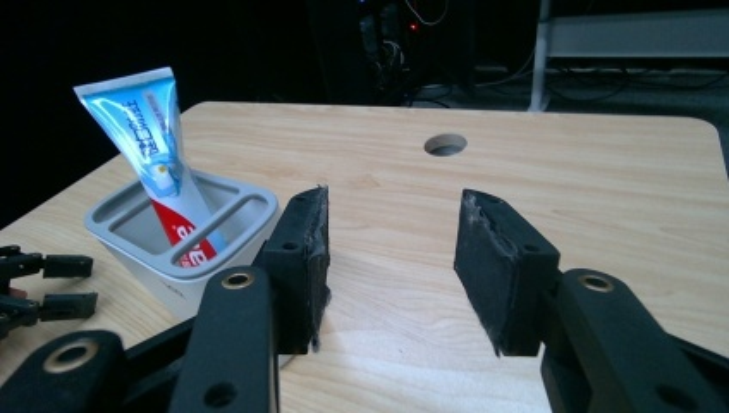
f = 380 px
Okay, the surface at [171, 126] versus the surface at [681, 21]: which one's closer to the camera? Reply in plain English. The surface at [171, 126], by the look of it.
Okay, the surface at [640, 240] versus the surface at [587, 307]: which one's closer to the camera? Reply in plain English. The surface at [587, 307], by the look of it.
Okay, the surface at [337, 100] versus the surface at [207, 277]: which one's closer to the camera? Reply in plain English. The surface at [207, 277], by the look of it.
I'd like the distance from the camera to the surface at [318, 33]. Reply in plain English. It's roughly 121.6 centimetres from the lens.
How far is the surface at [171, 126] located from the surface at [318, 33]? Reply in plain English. Roughly 109.2 centimetres in a straight line.
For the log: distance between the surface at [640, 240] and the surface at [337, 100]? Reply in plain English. Around 121.5 centimetres, point to point.
